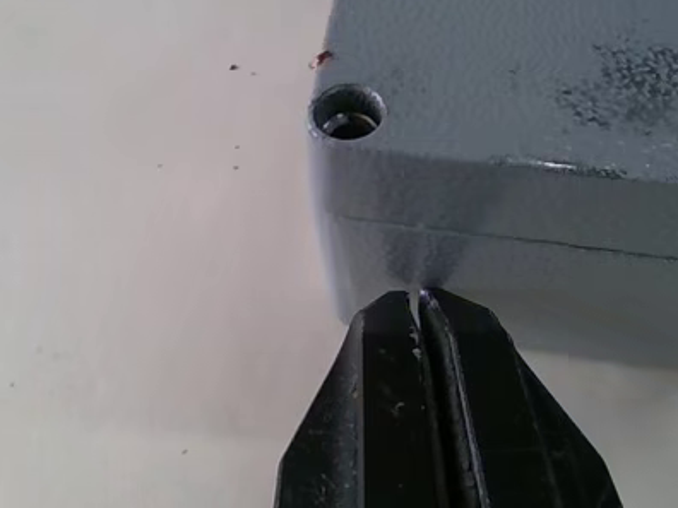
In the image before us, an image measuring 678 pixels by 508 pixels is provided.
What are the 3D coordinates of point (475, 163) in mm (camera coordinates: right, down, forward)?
(14, -10, 71)

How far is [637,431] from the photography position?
11.5 cm

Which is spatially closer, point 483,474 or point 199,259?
point 483,474

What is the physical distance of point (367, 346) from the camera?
83mm

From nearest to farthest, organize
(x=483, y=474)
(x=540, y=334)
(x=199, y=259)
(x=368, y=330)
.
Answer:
(x=483, y=474) → (x=368, y=330) → (x=540, y=334) → (x=199, y=259)

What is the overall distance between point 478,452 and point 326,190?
0.111 feet

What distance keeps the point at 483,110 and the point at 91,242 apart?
0.296ft

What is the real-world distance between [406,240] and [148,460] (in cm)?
6.3

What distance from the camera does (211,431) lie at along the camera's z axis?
0.117 meters

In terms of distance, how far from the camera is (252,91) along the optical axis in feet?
0.491

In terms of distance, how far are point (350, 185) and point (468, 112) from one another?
1.5 centimetres

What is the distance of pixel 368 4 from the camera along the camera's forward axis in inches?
3.21

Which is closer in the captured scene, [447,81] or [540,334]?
[447,81]

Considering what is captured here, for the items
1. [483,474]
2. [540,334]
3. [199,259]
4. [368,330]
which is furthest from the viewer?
[199,259]

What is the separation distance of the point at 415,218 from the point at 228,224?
0.206 ft

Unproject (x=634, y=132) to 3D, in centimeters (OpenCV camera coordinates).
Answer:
(3.2, -1.3, 7.2)

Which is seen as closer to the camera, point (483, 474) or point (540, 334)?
point (483, 474)

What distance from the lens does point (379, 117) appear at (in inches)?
2.86

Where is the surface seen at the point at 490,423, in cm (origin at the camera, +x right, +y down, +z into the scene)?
(1.5, 1.7, 6.8)

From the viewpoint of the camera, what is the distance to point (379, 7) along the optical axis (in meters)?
0.081

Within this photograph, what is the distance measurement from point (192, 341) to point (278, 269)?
0.82 inches

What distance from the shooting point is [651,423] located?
0.115m

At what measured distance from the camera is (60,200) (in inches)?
5.50
